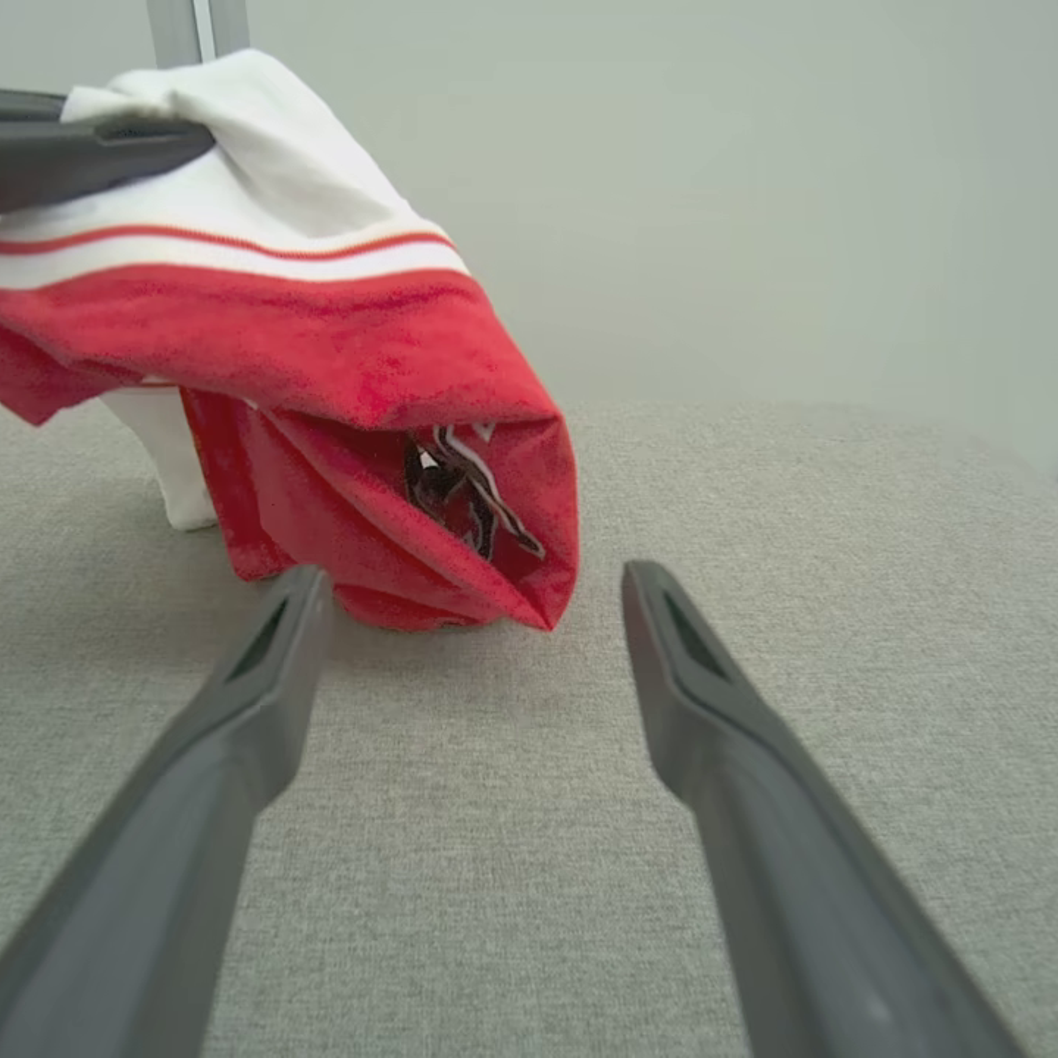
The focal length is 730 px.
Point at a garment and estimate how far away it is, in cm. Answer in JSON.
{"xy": [249, 281], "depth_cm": 18.0}
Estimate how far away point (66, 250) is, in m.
0.17
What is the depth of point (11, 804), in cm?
21.3
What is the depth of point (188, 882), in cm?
6.5
